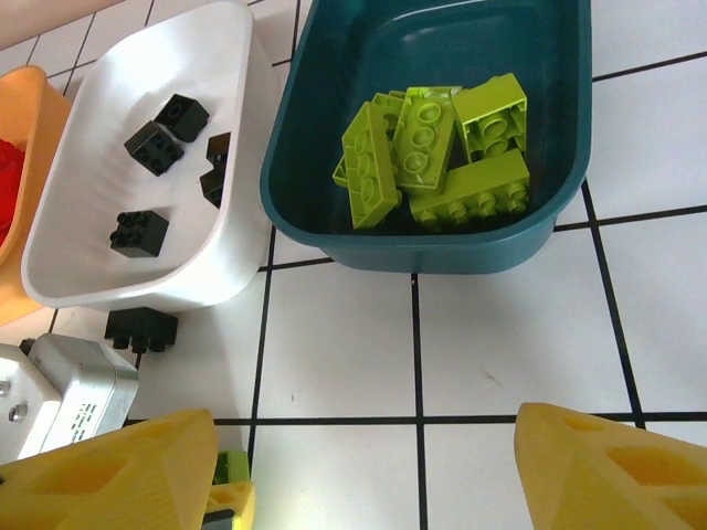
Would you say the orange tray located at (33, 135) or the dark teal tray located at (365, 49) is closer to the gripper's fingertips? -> dark teal tray
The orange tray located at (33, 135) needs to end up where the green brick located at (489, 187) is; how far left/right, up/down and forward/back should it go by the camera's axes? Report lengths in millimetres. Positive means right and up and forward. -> +330, -66, -122
